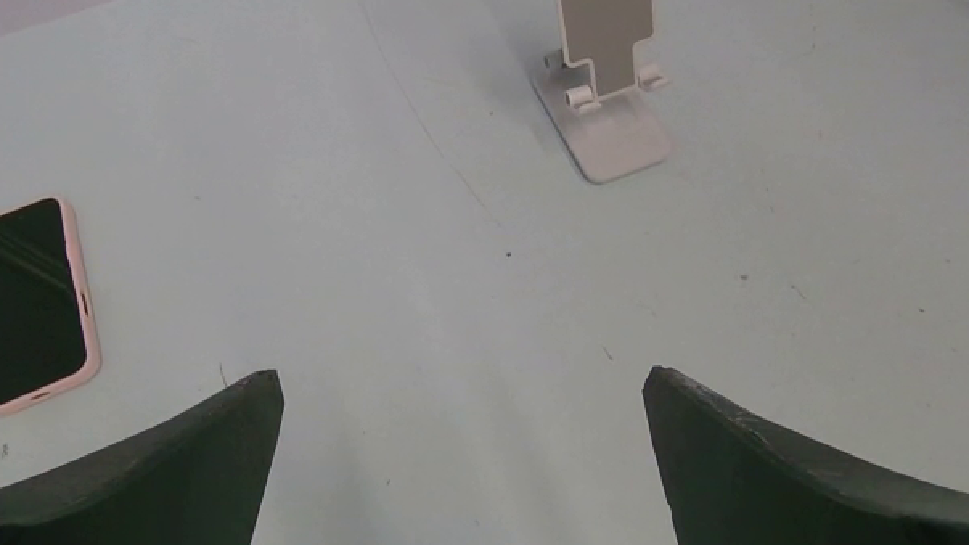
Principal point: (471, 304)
Relative to the point where the closed fingertips meet, find the position of the pink-cased phone along the camera axes x forward, y left, z up. Give the answer in mm. -> (271, 266, 49)
